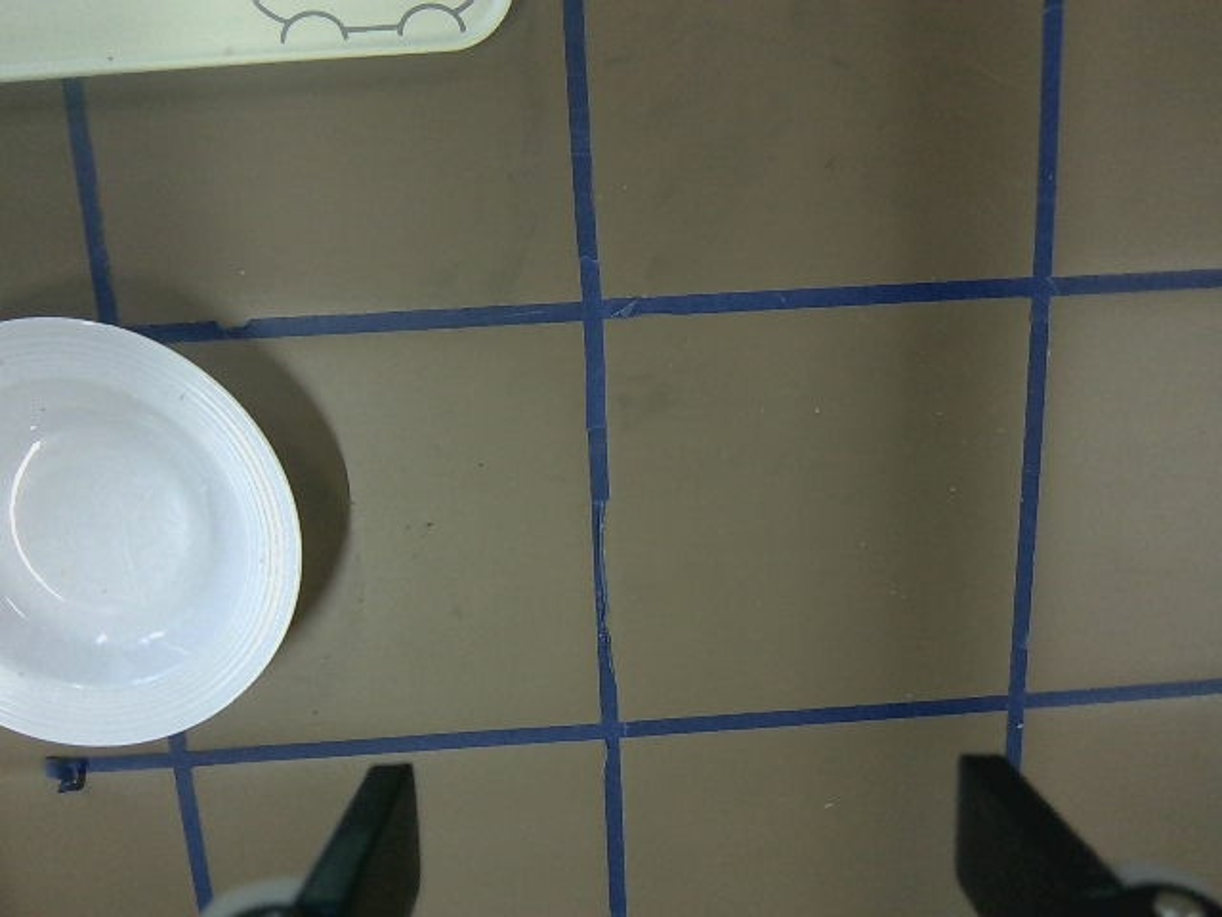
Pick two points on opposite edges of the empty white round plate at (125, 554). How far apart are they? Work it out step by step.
Physical size ≈ 21.3 cm
Edge pixels: (150, 341), (150, 740)
Size in pixels = 740 − 341 = 399 px
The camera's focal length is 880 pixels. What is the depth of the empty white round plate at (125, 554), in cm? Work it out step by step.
Distance from the camera = focal length × physical size / size in pixels = 880 × 21.3 / 399 = 47.0 cm
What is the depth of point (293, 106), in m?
0.431
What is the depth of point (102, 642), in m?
0.474
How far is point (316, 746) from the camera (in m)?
0.505
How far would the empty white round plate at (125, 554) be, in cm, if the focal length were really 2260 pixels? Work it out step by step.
Distance from the camera = focal length × physical size / size in pixels = 2260 × 21.3 / 399 = 120.6 cm
